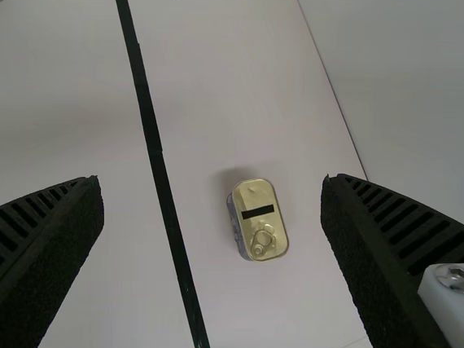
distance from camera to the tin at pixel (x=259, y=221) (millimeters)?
396 mm.
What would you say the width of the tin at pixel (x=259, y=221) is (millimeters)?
63 mm.
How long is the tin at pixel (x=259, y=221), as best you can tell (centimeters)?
10.0 cm.
